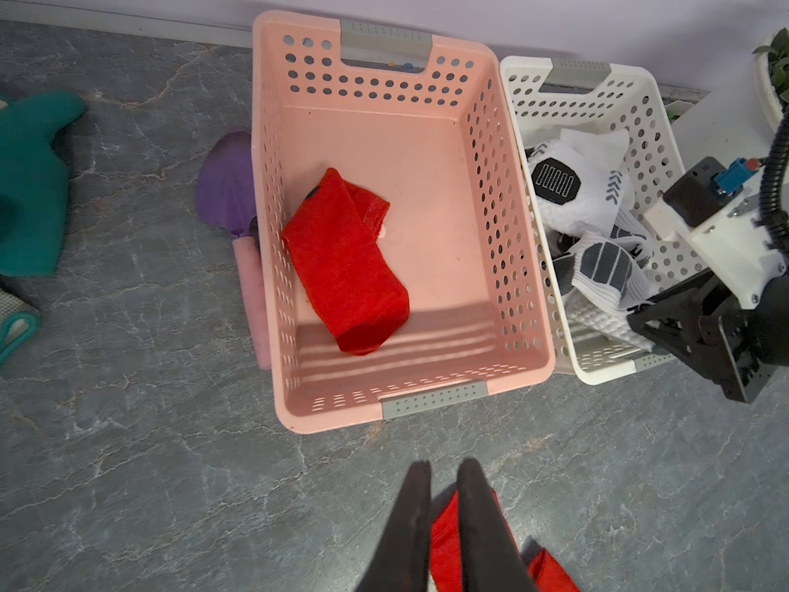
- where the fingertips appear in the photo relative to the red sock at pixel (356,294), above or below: below
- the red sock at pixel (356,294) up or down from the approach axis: down
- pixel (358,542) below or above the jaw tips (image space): below
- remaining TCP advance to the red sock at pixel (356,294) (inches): 8.0
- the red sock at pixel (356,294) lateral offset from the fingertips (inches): left: 2.9
